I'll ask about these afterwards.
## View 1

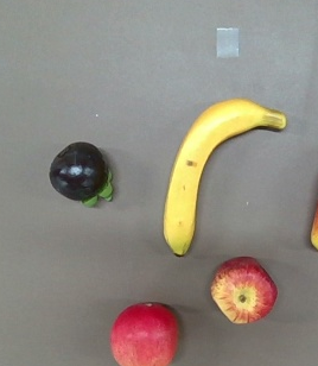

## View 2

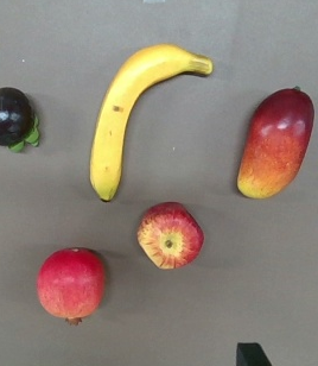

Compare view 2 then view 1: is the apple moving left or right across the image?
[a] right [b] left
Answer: [a] right
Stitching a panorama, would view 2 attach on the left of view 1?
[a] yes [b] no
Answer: [b] no
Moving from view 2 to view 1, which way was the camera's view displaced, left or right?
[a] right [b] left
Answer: [b] left
